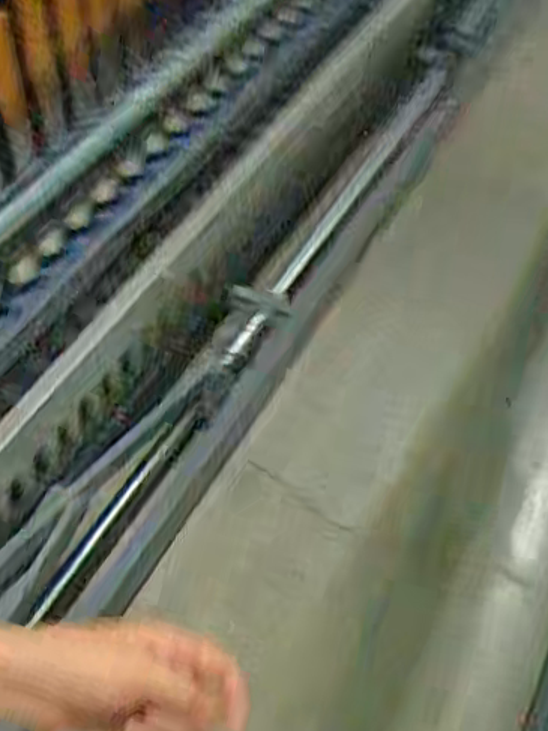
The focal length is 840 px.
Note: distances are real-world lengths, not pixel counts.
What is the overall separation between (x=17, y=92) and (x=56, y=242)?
0.197 meters

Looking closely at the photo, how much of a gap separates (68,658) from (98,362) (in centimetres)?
112.6

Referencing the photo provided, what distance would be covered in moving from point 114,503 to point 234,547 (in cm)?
28.9

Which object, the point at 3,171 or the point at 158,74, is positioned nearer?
the point at 3,171

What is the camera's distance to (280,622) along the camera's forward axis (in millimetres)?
1661

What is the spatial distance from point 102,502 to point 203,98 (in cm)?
74.1

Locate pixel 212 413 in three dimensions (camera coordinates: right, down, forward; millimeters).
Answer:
(-122, 97, 1658)

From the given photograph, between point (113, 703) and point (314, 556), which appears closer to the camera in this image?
point (113, 703)

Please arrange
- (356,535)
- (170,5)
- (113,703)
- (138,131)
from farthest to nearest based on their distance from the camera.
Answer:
(356,535)
(138,131)
(170,5)
(113,703)

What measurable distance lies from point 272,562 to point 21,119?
102.6 cm

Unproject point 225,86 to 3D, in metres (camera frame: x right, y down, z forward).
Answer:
(-0.084, -0.466, 1.475)

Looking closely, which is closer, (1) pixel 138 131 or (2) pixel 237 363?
(1) pixel 138 131

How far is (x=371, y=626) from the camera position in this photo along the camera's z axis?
1.623 metres

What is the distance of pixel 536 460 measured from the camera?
6.783 ft

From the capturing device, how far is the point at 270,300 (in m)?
1.780

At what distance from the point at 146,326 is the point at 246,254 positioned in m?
0.330

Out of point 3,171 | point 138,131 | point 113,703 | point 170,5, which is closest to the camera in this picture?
point 113,703

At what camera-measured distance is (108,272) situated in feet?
4.391

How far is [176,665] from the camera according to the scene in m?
0.439

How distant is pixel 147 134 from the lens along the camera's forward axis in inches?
49.24

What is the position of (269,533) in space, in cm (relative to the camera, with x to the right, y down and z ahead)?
(-0.9, 34.8, 171.2)

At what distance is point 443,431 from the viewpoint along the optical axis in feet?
6.823

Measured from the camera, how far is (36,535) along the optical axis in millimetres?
1346
